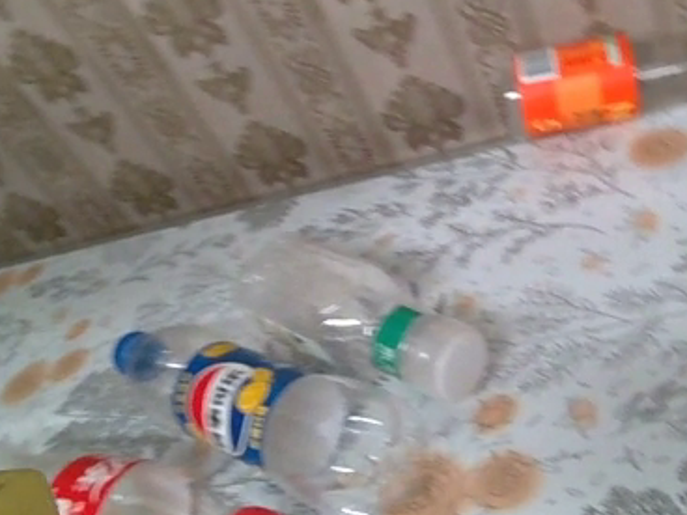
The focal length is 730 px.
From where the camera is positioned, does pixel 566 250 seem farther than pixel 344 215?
No

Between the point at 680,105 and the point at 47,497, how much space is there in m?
0.476

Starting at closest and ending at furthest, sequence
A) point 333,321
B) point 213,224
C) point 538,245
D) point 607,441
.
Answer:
point 607,441 < point 333,321 < point 538,245 < point 213,224

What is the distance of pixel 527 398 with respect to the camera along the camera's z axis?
14.56 inches

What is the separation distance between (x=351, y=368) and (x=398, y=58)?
0.823 feet

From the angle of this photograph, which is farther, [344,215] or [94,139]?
[94,139]

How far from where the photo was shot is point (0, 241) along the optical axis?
0.792 meters

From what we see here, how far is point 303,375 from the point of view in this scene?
37.6cm

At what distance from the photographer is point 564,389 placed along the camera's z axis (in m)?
0.363

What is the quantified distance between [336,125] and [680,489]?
385 mm

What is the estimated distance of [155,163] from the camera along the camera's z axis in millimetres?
665

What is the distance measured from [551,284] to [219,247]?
0.954ft

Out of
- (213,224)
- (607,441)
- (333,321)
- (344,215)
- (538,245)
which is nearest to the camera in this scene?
(607,441)

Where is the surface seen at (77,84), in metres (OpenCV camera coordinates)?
(-0.219, -0.144, 0.618)

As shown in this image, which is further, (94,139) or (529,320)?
(94,139)

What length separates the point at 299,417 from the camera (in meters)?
0.353

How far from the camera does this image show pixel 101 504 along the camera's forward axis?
36.6 centimetres

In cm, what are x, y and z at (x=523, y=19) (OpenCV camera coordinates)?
(12.6, -16.6, 49.2)

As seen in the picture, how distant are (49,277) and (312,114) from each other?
299 millimetres

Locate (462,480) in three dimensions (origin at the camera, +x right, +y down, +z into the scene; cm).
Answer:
(5.8, 10.8, 35.5)

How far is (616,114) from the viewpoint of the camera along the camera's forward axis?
46.5 cm

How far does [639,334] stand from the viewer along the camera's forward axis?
0.364 meters

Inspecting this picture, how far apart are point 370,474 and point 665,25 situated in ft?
1.175
